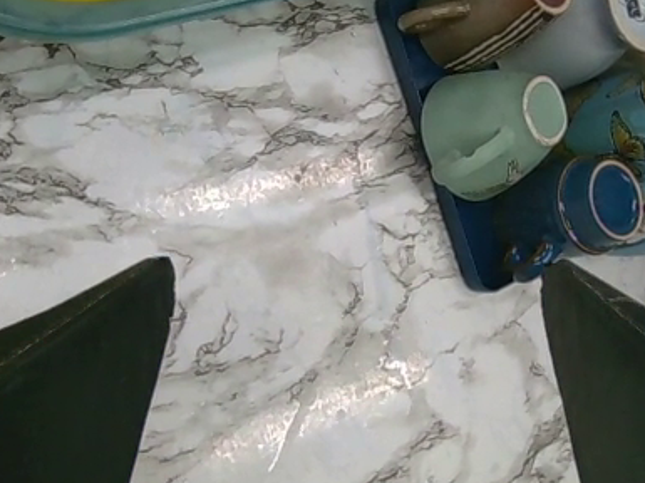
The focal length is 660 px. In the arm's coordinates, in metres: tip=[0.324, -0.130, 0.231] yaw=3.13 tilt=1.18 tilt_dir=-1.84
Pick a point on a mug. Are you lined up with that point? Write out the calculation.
Mug: pixel (491, 124)
Going straight down, the gripper lands at: (147, 311)
Error right in the image ≈ 0.174 m
Error up in the image ≈ 0.110 m
Image right, in the arm's axes = (cos(yaw), sin(yaw)) = (cos(3.13), sin(3.13)) = (-1.000, 0.012)
Image up, in the arm's axes = (-sin(yaw), cos(yaw)) = (-0.012, -1.000)
Move = error right × image right + error up × image up = 0.174 × (-1.000, 0.012) + 0.110 × (-0.012, -1.000) = (-0.175, -0.108) m
Goal = tip + move = (0.324, -0.130) + (-0.175, -0.108) = (0.149, -0.238) m
Distance to move = √((-0.175)² + (-0.108)²) = 0.206 m
Lined up (within 0.02 m)? 0.206 ≥ 0.02, so no
